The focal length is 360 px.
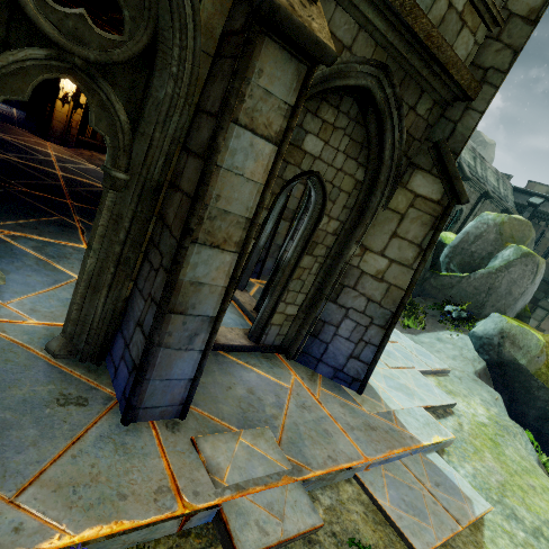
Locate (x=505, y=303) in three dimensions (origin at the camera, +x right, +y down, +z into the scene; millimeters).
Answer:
(8186, 1042, 13259)

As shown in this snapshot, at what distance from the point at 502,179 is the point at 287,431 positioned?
90.5 ft

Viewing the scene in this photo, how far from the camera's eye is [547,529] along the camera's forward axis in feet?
18.6

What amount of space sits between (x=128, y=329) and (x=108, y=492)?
1.57 meters

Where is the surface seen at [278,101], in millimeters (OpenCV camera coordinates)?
(26, -1512, 3217)

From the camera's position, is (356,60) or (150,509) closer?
(150,509)

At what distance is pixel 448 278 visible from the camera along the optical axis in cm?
1438

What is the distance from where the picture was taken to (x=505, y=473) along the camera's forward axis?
668 cm

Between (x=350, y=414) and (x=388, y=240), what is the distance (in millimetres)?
2803

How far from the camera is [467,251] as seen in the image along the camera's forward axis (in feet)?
48.0

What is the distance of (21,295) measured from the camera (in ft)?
15.2

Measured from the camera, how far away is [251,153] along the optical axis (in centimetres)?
325

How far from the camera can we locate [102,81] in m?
3.02

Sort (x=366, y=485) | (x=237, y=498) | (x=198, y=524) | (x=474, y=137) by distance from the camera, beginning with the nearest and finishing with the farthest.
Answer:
(x=198, y=524) → (x=237, y=498) → (x=366, y=485) → (x=474, y=137)

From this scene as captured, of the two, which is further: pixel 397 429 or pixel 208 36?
pixel 397 429

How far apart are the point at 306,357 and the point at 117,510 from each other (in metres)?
4.10

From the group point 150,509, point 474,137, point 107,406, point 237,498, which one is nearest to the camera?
point 150,509

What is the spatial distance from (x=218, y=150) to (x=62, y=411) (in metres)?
2.85

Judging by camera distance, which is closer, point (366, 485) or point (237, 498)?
point (237, 498)

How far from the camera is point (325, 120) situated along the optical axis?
15.4ft

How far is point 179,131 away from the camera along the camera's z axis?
3366mm

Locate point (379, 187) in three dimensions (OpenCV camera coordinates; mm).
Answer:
(1547, -1288, 5490)

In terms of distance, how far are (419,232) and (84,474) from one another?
17.3 ft
